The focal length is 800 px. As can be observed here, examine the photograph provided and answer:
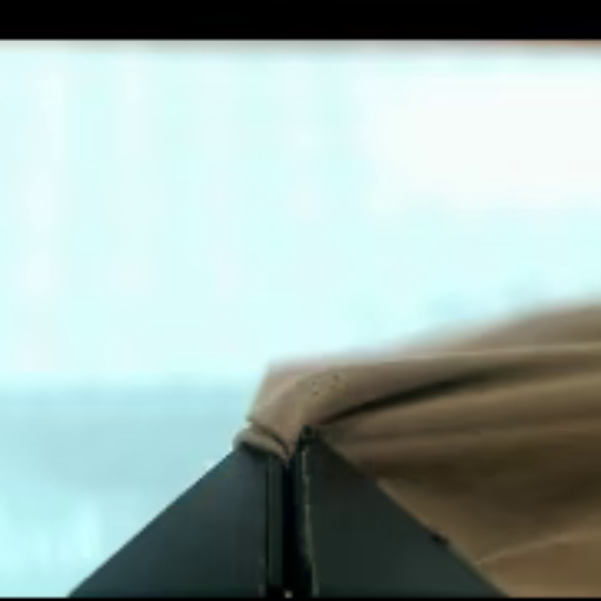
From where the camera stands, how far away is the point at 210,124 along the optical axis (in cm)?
76.5

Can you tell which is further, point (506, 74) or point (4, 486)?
point (506, 74)

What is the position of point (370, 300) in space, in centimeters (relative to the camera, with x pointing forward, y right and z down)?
(69.6, 6.1, 0.0)

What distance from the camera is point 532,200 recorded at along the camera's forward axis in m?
0.770

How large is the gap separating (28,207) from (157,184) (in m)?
0.114

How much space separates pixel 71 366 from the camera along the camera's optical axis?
0.632m

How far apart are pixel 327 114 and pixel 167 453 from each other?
0.372 meters

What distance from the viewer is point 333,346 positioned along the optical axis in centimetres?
67.1

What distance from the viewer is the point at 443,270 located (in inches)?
28.36

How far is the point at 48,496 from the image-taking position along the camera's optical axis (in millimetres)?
586

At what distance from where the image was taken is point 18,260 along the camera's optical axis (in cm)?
67.0

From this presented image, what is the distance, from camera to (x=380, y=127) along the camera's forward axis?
0.791 meters

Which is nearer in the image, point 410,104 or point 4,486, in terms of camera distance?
point 4,486

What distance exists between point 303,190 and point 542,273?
0.232 metres

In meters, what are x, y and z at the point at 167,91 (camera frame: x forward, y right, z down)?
(0.774, -0.127, -0.201)

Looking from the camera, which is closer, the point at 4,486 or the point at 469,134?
the point at 4,486

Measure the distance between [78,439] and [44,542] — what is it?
79 millimetres

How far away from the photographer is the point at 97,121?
0.745 metres

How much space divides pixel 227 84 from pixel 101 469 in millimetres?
395

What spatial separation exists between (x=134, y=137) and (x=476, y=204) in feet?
1.070

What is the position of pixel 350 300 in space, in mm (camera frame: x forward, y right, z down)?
(694, 43, 0)
